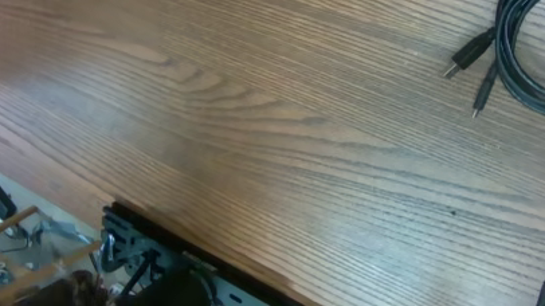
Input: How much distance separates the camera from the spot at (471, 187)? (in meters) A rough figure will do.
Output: 0.34 meters.
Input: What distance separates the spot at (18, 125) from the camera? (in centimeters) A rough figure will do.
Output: 63 centimeters.
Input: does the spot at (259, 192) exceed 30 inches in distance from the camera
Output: No.
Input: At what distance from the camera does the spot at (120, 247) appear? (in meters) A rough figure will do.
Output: 0.55 meters.
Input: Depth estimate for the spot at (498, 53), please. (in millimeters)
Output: 290 millimeters.
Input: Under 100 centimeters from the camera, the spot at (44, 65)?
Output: Yes.
